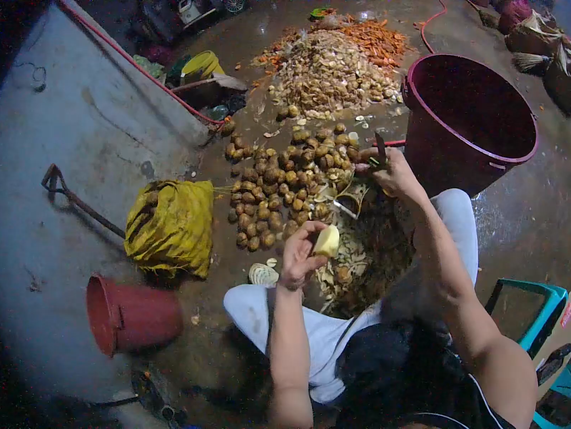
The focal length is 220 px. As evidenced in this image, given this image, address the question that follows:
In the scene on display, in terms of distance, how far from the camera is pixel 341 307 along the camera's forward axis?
0.850 metres

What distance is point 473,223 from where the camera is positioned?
335 mm

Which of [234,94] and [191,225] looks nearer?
[191,225]

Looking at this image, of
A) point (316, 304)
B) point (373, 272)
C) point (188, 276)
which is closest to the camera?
point (373, 272)

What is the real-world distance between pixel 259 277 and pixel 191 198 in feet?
1.632

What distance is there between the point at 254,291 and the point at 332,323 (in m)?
0.222

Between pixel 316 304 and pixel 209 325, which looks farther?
pixel 209 325

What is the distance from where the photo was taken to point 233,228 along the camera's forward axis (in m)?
1.152

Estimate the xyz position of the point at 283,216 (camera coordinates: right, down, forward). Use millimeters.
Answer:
(-10, 9, 1076)

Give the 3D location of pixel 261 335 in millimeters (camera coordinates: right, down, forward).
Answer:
(-63, 276, 448)

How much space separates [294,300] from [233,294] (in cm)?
17.9

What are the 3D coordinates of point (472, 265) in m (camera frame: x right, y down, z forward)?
(0.395, 0.114, 0.330)

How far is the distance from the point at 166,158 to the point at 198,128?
0.997ft

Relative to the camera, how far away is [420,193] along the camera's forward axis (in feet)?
1.086

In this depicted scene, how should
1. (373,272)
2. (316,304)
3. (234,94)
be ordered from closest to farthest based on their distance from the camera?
1. (373,272)
2. (316,304)
3. (234,94)

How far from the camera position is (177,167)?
4.329ft

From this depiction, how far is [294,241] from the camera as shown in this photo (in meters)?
0.391

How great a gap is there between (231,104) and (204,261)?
1.086 m

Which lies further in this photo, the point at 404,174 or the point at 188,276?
the point at 188,276

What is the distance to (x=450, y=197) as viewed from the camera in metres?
0.358

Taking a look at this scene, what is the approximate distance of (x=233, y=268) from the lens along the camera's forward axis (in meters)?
1.103

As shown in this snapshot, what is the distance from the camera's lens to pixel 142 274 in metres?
0.894

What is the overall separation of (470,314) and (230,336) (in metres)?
1.171
